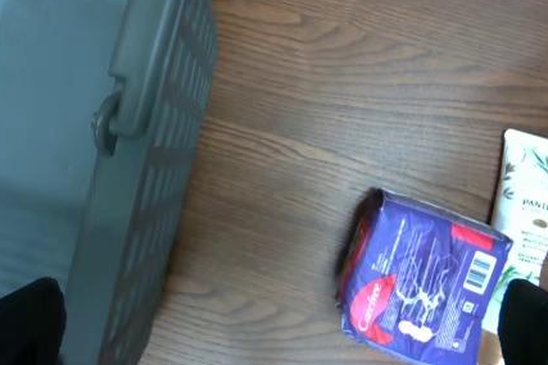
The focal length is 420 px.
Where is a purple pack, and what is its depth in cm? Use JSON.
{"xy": [429, 255], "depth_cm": 34.7}
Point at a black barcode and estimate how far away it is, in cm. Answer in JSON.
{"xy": [483, 264], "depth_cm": 34.8}
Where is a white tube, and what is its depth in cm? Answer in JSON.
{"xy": [543, 164], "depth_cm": 38.3}
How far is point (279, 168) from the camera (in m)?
0.413
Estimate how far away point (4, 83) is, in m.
0.418
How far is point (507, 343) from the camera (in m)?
0.085
